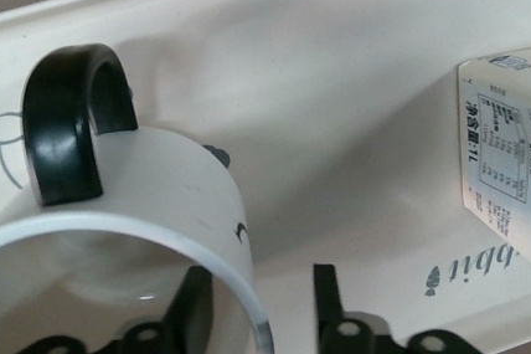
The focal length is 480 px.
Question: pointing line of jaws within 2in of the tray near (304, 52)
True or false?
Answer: False

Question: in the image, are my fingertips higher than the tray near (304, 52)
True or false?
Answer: False

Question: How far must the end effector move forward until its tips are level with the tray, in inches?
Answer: 1.6in

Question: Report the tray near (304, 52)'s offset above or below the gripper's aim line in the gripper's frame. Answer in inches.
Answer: 3.3in up

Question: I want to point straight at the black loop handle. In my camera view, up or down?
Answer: Up

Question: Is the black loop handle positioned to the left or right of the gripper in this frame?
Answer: Left

